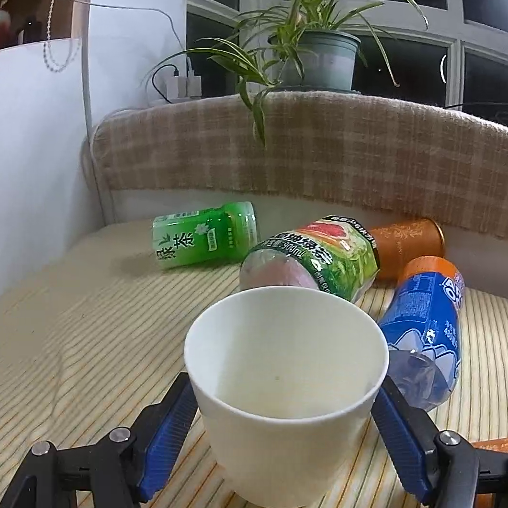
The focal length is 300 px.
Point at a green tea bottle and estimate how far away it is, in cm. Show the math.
Location: (224, 232)
Opposite edges: (202, 209), (206, 261)
Span in the image = sqrt((206 - 202)**2 + (261 - 209)**2) = 52 px
True span ~ 5.9 cm
Distance = focal length * true span / span in the image = 300 * 5.9 / 52 = 34.0 cm
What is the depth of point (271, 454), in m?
0.09
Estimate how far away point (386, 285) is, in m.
0.31
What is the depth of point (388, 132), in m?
0.27
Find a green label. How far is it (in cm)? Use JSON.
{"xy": [336, 249], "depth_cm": 20.7}
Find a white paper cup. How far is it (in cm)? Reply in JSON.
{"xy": [288, 368], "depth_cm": 14.6}
